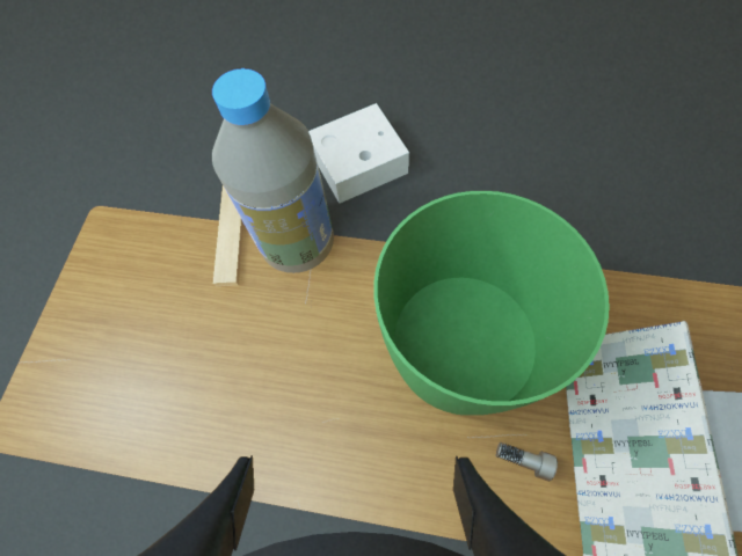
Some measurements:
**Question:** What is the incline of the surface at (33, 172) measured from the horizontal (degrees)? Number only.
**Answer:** 0

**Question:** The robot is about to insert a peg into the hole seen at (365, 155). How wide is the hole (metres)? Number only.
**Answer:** 0.012

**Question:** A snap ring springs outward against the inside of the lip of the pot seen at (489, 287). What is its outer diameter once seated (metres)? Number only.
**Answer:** 0.133

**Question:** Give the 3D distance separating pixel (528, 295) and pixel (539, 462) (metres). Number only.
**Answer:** 0.123

